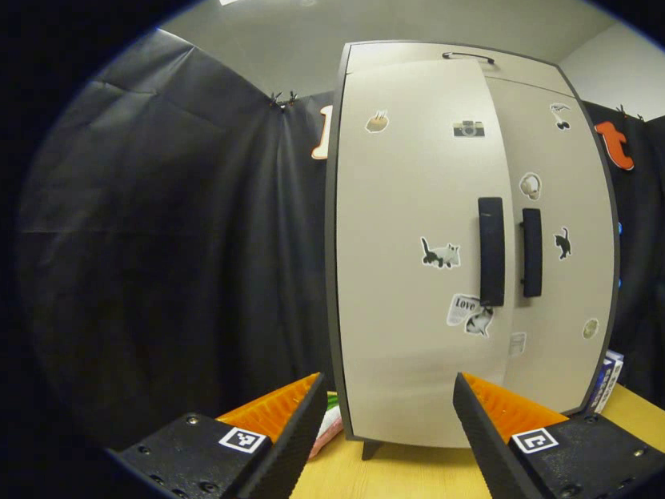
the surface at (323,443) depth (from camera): 41 cm
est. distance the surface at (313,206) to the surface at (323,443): 81 cm
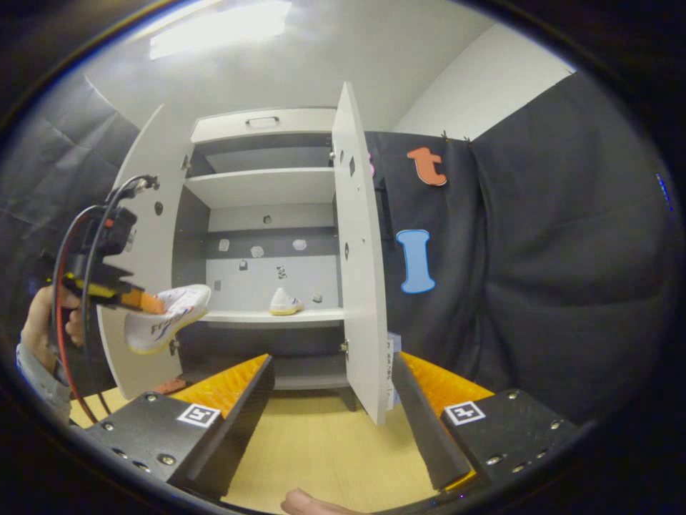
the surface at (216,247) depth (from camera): 78 cm
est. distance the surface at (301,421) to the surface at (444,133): 169 cm
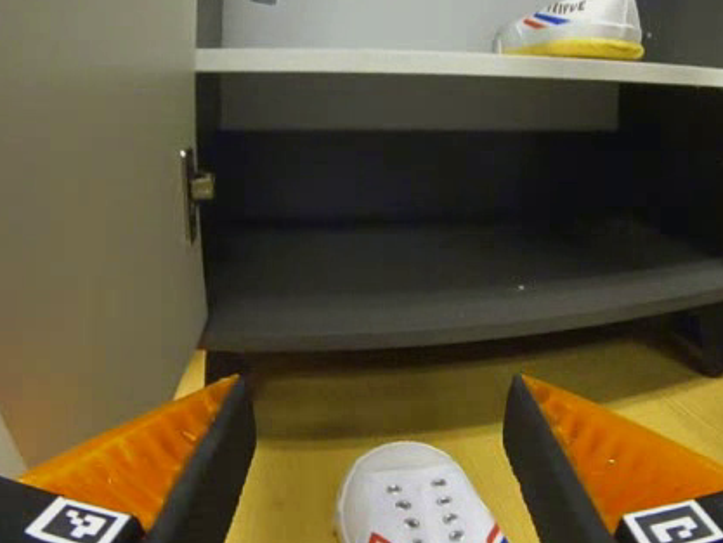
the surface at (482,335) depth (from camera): 37 cm
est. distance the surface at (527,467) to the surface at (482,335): 23 cm
